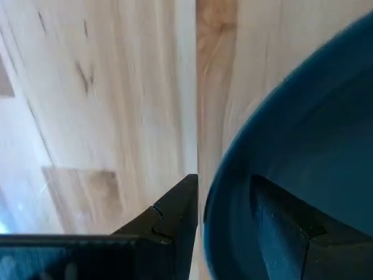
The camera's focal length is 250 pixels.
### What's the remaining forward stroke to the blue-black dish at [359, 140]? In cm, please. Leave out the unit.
0.7

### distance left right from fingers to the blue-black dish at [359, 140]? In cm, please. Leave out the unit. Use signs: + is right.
+5.7

